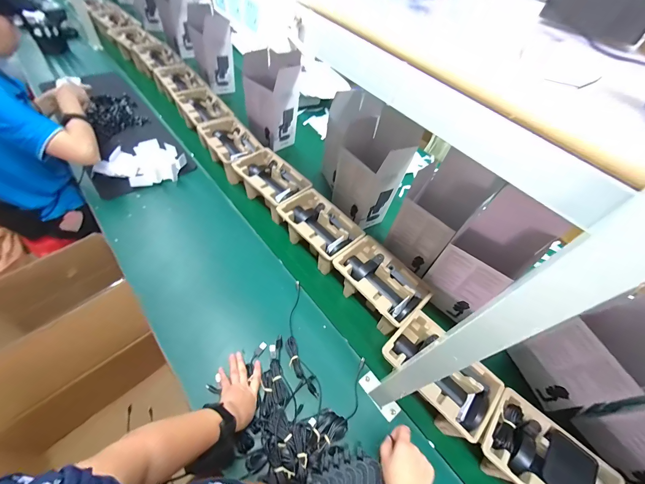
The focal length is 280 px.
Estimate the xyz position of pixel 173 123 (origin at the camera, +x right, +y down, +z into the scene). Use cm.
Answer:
(-57.9, -46.1, 110.1)

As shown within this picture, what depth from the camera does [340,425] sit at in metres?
0.586

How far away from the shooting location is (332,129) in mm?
929

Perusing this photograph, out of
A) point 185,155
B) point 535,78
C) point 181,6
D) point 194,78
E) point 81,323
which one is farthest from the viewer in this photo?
point 181,6

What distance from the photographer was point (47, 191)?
917 millimetres

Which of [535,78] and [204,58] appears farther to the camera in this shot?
[204,58]

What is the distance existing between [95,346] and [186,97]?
87.2cm

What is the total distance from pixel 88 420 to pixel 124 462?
2.687 ft

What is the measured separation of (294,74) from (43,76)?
3.978 feet

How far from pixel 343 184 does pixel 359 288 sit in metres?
0.347

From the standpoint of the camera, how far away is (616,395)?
52.3cm

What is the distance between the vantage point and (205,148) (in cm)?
103.0

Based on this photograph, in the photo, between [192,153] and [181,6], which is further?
[181,6]

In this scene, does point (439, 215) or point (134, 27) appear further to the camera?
point (134, 27)

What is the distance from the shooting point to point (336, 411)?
0.616 metres

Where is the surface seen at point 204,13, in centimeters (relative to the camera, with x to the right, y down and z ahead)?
(-44.5, -85.9, 106.6)

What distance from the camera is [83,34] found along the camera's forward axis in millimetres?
1369

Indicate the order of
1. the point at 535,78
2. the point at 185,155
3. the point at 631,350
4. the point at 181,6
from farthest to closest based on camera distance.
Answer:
the point at 181,6, the point at 185,155, the point at 631,350, the point at 535,78

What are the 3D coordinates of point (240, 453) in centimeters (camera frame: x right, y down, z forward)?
(-15.3, 39.7, 53.4)

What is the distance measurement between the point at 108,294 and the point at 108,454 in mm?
542

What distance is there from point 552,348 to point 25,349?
47.57 inches

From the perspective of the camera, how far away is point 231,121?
3.313 ft

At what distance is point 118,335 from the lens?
0.799 m
